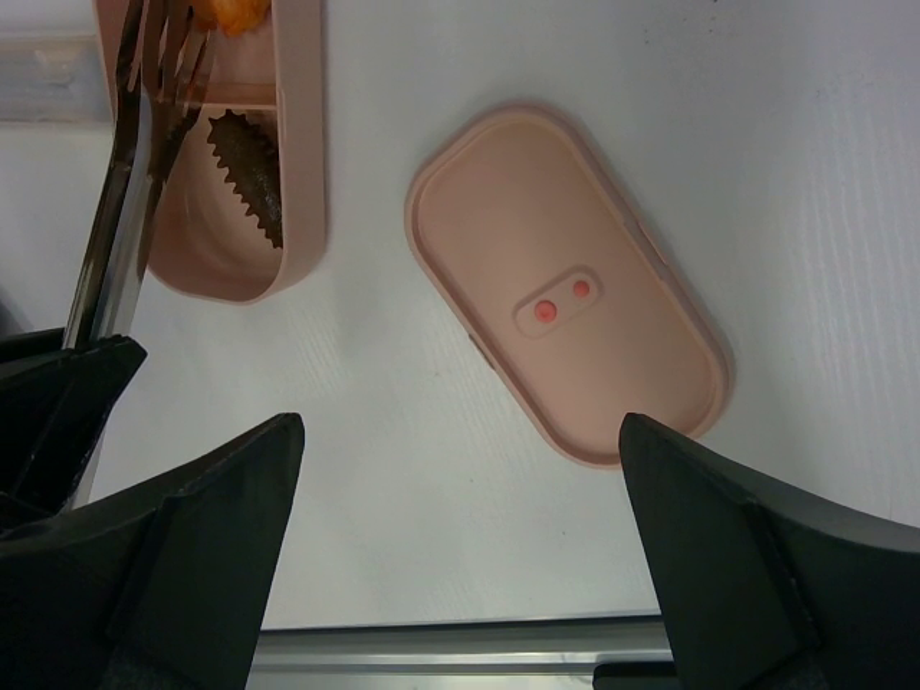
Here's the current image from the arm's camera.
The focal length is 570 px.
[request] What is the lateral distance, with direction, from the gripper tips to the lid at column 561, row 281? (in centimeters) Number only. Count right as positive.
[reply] 4.9
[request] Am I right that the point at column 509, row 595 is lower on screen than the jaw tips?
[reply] yes
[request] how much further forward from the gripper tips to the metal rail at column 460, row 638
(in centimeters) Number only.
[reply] 1.6
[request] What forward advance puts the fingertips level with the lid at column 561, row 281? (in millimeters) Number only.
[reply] 122
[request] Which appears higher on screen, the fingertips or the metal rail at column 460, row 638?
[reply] the fingertips
